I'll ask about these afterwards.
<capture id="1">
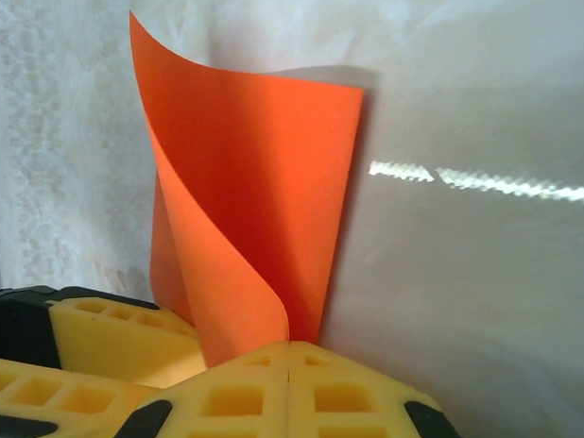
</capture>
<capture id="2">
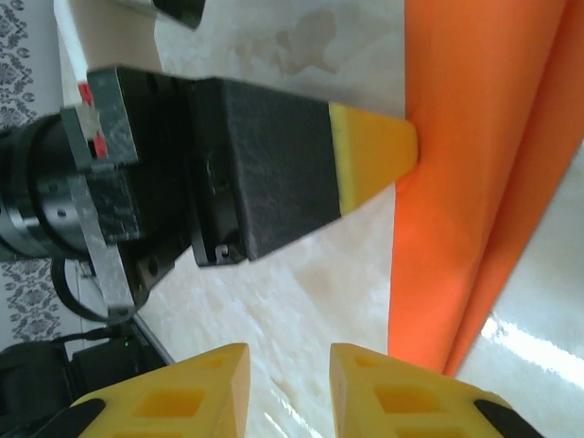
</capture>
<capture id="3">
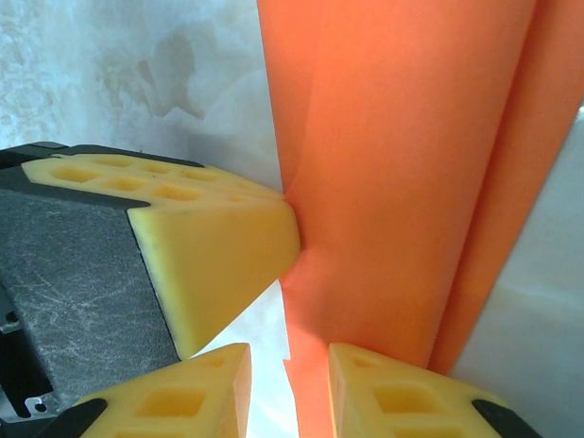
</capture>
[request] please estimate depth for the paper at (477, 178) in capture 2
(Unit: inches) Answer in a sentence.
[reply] It's about 4.7 in away.
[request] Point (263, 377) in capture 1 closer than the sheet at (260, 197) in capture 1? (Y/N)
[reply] Y.
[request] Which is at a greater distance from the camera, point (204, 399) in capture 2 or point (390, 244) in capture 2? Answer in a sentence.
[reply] I'd go with point (390, 244) in capture 2.
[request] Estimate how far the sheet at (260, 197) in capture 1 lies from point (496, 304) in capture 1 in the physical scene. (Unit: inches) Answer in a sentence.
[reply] They're about 2.3 in apart.
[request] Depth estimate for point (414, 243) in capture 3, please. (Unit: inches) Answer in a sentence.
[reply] The depth is 2.9 in.
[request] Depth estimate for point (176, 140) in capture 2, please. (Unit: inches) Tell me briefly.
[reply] Approximately 4.0 in.
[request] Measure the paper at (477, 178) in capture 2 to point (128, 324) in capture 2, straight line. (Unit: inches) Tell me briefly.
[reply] Approximately 15.7 in.
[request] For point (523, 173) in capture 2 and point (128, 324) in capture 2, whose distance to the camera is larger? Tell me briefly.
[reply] Looks like point (128, 324) in capture 2.
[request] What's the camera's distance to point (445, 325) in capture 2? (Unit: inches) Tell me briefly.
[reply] Roughly 5.4 in.
